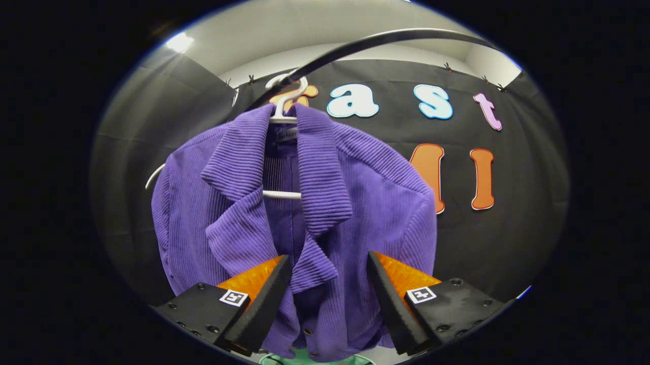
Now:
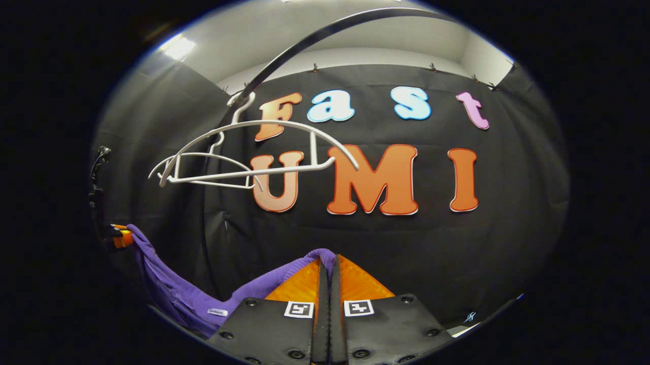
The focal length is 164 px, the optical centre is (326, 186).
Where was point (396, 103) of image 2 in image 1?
[420, 101]
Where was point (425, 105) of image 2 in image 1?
[447, 105]
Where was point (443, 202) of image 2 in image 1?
[465, 201]
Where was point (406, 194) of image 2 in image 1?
[435, 193]
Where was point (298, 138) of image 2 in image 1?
hidden
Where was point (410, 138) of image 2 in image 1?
[435, 137]
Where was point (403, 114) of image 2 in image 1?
[428, 113]
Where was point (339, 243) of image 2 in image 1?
hidden
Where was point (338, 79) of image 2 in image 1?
[357, 73]
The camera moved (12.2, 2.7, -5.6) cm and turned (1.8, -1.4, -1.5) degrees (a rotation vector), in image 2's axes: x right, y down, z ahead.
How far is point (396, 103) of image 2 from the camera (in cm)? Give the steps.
Same point in image 1: (420, 101)
Lens distortion: too large to triangulate
Estimated depth ~ 61.6 cm
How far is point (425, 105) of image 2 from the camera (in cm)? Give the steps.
Same point in image 1: (447, 105)
Lens distortion: too large to triangulate
Estimated depth ~ 57.3 cm
